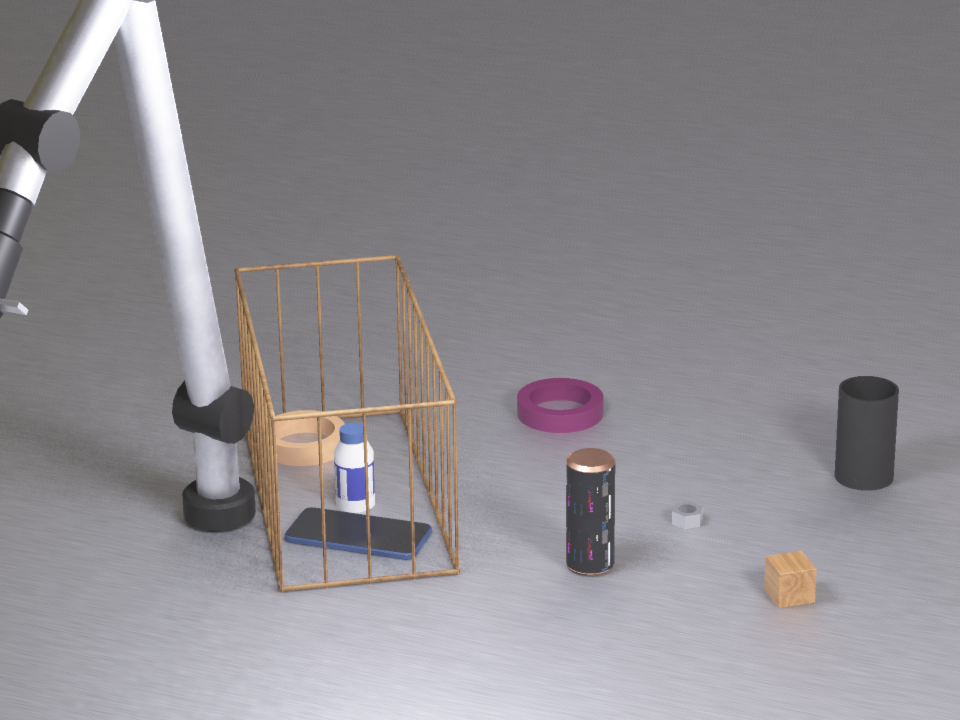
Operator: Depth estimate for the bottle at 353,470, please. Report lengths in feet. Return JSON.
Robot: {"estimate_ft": 9.8}
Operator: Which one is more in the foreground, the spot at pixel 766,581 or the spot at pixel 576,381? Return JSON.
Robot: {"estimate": "spot at pixel 766,581"}
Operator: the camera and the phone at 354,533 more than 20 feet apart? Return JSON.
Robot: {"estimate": false}
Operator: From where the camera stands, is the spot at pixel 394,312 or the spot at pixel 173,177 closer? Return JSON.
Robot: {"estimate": "spot at pixel 173,177"}
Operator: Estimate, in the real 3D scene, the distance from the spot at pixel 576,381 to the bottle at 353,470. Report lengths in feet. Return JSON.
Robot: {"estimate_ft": 1.3}
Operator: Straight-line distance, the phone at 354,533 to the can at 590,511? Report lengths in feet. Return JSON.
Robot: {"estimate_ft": 0.9}
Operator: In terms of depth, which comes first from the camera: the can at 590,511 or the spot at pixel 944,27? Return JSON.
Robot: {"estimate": "can at 590,511"}
